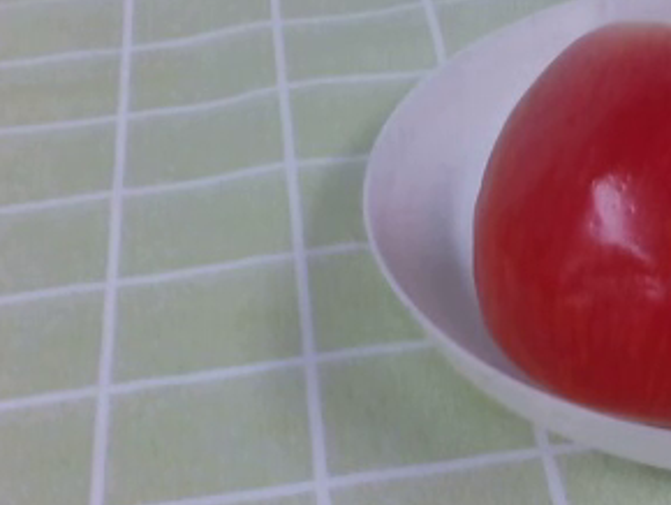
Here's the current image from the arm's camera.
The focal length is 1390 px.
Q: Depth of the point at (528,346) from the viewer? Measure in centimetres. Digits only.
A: 26.3
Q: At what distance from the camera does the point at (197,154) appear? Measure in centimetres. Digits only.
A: 39.8
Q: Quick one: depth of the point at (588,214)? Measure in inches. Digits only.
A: 9.7
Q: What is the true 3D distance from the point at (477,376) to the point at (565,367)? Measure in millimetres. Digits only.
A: 28
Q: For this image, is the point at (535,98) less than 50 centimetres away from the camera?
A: Yes
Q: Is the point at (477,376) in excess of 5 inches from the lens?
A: Yes
